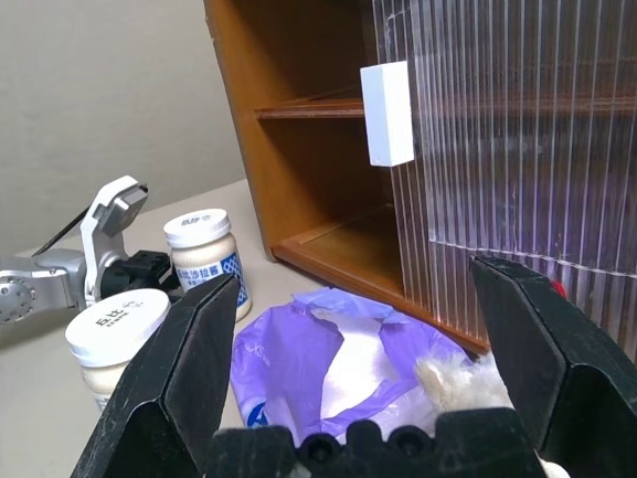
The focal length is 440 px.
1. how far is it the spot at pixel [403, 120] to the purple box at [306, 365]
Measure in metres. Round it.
0.14 metres.
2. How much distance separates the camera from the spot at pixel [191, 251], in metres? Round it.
0.34 metres.
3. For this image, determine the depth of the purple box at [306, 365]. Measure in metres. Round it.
0.19 metres.
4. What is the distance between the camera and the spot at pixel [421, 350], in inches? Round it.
8 inches.
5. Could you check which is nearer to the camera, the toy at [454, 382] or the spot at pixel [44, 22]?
The toy at [454, 382].
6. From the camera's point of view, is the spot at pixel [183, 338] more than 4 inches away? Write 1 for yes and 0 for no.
0
